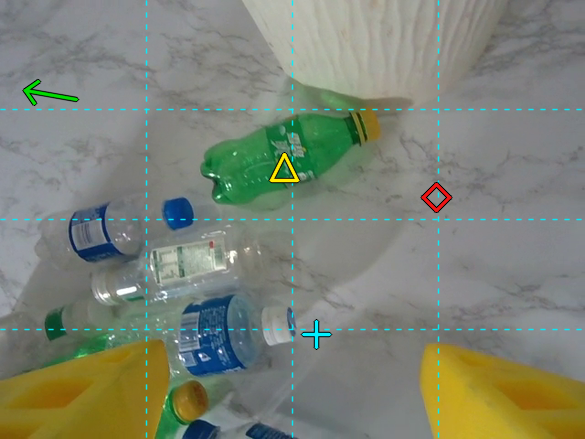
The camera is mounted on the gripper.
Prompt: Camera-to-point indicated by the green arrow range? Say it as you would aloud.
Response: four hundred ninety-four millimetres

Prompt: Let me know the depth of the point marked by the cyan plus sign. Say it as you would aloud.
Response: three hundred twenty-two millimetres

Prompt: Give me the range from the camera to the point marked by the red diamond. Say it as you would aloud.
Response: three hundred twenty-one millimetres

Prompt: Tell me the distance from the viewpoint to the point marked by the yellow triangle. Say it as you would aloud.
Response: three hundred eleven millimetres

